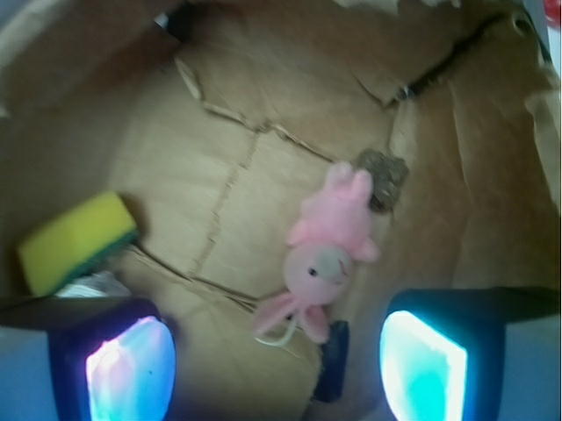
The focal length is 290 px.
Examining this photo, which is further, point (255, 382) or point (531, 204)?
point (255, 382)

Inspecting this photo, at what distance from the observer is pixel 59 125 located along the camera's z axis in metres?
0.150

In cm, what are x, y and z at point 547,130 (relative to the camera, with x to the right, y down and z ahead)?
(8.2, -2.5, 7.6)

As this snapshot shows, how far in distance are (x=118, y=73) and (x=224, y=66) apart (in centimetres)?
6.6

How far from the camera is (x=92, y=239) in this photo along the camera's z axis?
0.146 metres

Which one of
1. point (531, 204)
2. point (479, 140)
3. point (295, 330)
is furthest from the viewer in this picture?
point (295, 330)

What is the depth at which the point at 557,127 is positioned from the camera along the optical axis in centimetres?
7.4

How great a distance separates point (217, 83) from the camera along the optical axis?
0.612 ft

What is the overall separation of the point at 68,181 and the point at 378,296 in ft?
0.638

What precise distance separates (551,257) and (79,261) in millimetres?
196

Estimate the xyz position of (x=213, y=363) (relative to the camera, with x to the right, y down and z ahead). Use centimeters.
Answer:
(-3.2, 8.9, 17.0)

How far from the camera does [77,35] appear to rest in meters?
0.116

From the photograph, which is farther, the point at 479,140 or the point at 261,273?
the point at 261,273

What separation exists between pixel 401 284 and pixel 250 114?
139mm

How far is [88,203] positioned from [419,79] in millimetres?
195

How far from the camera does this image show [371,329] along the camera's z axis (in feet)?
0.554

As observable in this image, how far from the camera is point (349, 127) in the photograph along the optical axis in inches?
7.44

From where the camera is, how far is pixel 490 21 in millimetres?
87

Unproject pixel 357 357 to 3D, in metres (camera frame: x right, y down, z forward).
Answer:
(0.053, 0.084, 0.167)

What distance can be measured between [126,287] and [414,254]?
169 mm

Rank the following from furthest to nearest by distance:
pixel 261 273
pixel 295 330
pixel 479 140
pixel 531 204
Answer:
pixel 261 273, pixel 295 330, pixel 479 140, pixel 531 204

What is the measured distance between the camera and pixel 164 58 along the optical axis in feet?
0.615

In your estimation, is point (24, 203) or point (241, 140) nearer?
point (24, 203)
